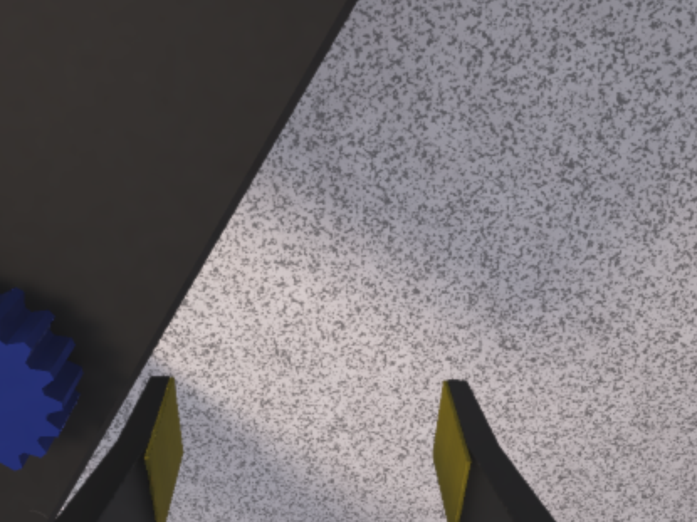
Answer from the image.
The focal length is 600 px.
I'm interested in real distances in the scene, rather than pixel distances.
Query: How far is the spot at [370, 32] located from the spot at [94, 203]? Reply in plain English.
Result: The distance separating the spot at [370, 32] and the spot at [94, 203] is roughly 0.672 m.
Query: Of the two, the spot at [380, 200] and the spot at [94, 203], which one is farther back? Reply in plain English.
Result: Between the spot at [94, 203] and the spot at [380, 200], the one that lies farther from the camera is the spot at [380, 200].
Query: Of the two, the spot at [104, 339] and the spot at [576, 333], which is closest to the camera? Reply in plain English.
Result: When the spot at [104, 339] and the spot at [576, 333] are compared by distance to the camera, the closer is the spot at [104, 339].
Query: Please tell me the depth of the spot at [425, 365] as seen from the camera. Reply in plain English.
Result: The spot at [425, 365] sits 0.981 m from the camera.
